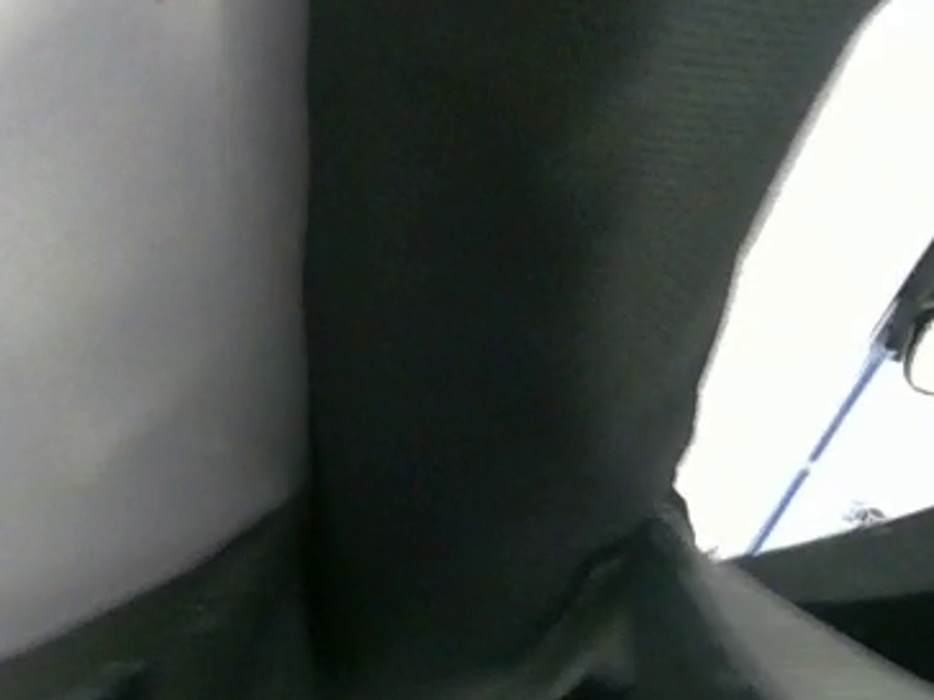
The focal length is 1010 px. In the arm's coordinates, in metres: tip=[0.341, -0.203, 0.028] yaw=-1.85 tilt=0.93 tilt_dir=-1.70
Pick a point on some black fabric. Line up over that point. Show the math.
Black fabric: pixel (583, 16)
Spot straight below the gripper: (469, 520)
Offset right in the picture ≈ 0.001 m
Offset up in the picture ≈ 0.079 m
Picture right, in the arm's axes = (cos(yaw), sin(yaw)) = (cos(-1.85), sin(-1.85)) = (-0.276, -0.961)
Picture up, in the arm's axes = (-sin(yaw), cos(yaw)) = (0.961, -0.276)
Move = offset right × picture right + offset up × picture up = 0.001 × (-0.276, -0.961) + 0.079 × (0.961, -0.276) = (0.076, -0.023) m
New position = tip + move = (0.341, -0.203) + (0.076, -0.023) = (0.417, -0.226) m
Length of the move = √(0.076² + (-0.023)²) = 0.079 m
Lined up before the move (within 0.02 m)? 0.079 ≥ 0.02, so no
